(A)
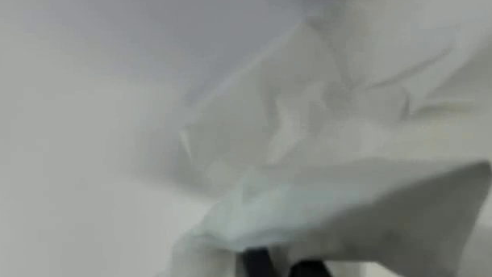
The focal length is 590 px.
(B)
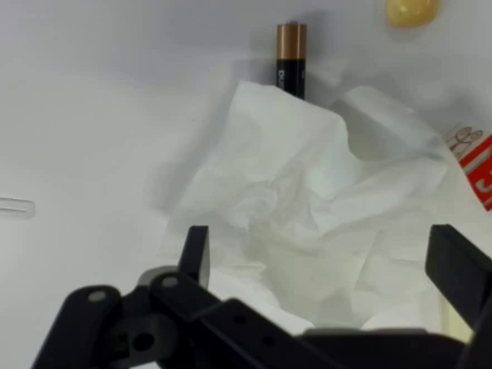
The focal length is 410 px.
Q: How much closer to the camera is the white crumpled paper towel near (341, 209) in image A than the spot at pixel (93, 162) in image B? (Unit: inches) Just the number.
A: 3.0
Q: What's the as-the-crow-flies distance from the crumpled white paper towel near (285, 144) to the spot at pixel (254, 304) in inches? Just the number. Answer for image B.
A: 4.0
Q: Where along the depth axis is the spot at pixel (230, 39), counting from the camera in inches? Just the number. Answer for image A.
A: 8.0
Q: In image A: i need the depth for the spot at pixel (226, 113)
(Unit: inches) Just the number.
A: 8.1
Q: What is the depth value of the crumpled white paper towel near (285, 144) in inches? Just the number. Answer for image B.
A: 7.6
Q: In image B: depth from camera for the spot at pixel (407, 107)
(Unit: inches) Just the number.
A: 8.1
